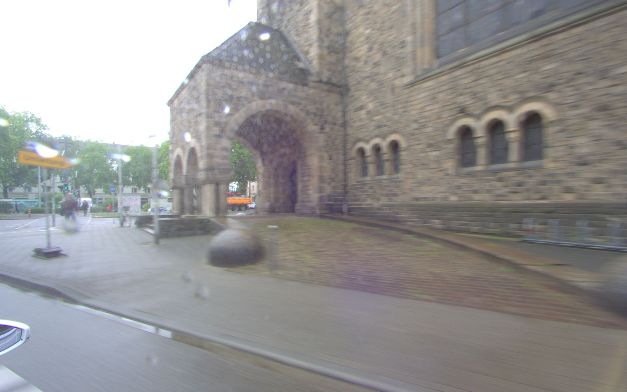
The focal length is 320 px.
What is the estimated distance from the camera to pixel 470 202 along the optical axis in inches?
436

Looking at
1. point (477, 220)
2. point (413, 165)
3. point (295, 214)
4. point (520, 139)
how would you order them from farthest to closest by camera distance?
point (295, 214)
point (413, 165)
point (477, 220)
point (520, 139)

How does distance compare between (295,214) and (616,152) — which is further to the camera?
(295,214)

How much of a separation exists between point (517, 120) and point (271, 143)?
12.6 meters

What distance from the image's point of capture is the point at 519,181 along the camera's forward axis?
986 centimetres

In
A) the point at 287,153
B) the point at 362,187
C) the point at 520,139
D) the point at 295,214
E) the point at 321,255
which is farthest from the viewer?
the point at 287,153

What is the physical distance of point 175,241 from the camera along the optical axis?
1054 cm

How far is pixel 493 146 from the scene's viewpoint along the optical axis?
35.7 feet

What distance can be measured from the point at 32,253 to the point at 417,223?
12461 mm

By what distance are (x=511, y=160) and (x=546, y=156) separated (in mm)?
888

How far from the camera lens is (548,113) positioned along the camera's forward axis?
9.23 metres

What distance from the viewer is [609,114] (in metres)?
8.12

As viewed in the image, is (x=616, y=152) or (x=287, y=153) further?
(x=287, y=153)

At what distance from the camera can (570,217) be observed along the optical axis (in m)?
8.71

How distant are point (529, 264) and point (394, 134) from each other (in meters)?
9.08

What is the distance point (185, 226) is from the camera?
11962 millimetres

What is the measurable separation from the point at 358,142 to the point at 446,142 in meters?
4.85

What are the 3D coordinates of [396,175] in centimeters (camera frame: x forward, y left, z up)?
(1405, -364, 109)

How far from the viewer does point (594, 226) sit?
8274 mm

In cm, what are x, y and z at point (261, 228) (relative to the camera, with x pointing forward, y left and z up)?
(1139, 187, -92)

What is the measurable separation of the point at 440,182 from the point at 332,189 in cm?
552

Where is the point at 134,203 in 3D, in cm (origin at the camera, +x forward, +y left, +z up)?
(3318, 1861, -10)

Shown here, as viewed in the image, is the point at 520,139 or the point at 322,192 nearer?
the point at 520,139
